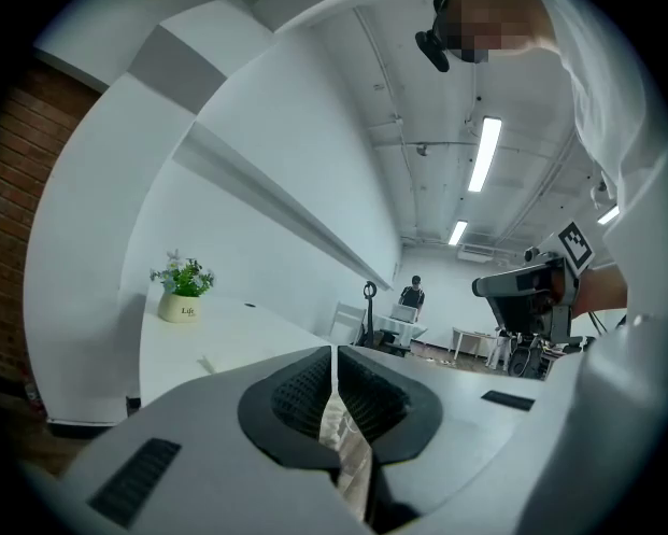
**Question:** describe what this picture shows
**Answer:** A fisheye view from a gripper in a white room, with a potted plant on a white surface to the left, a person standing at a table in the background, and someone in a white sleeve close by on the right with a gripper device.

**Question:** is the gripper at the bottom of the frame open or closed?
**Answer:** It looks closed or nearly closed, with the black jaws together at the tips.

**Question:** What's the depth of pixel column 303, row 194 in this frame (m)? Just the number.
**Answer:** 1.12

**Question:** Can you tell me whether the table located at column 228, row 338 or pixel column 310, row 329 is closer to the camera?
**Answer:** table located at column 228, row 338

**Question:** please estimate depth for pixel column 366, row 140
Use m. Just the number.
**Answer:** 1.82

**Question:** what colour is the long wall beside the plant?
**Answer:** White

